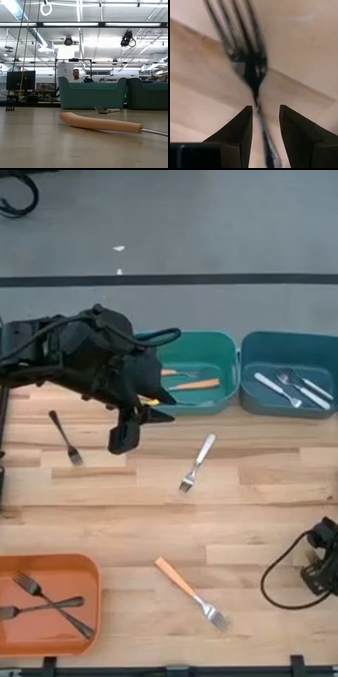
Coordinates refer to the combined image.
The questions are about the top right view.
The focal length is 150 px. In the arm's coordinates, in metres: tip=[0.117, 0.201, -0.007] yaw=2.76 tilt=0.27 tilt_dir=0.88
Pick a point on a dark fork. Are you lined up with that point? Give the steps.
Dark fork: pixel (245, 51)
Spot straight below the gripper: (267, 103)
Gap right in the picture ≈ -0.015 m
Gap up in the picture ≈ 0.043 m
Picture right, in the arm's axes = (cos(yaw), sin(yaw)) = (cos(2.76), sin(2.76)) = (-0.928, 0.372)
Picture up, in the arm's axes = (-sin(yaw), cos(yaw)) = (-0.372, -0.928)
Move = gap right × picture right + gap up × picture up = -0.015 × (-0.928, 0.372) + 0.043 × (-0.372, -0.928) = (-0.002, -0.045) m
New position = tip + move = (0.117, 0.201) + (-0.002, -0.045) = (0.115, 0.156) m
Distance to move = √((-0.002)² + (-0.045)²) = 0.045 m
Lined up (within 0.02 m)? 0.045 ≥ 0.02, so no
